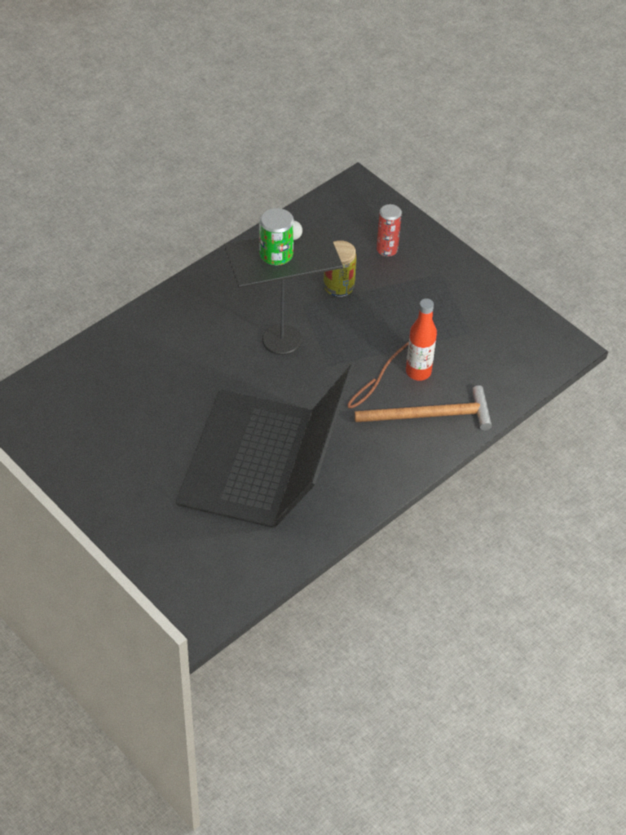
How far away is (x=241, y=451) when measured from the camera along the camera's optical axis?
349.8 cm

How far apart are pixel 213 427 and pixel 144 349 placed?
29.5cm

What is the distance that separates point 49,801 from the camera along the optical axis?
3.766m

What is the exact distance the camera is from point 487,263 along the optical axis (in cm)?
389.6

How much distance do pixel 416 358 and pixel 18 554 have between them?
1017 mm

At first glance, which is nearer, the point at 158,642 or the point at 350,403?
the point at 158,642

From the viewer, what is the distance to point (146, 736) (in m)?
3.600

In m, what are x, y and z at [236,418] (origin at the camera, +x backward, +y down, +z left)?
(-3.557, 0.003, 0.173)

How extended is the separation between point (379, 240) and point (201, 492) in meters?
0.850

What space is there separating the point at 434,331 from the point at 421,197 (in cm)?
162.5

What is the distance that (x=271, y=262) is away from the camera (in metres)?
3.463

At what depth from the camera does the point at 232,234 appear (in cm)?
496.2

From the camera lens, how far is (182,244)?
4930 millimetres

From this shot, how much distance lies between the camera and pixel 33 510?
3.318 meters

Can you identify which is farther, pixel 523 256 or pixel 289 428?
pixel 523 256

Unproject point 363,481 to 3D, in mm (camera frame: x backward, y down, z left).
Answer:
(-3472, 141, -111)

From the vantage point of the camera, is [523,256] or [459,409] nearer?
[459,409]
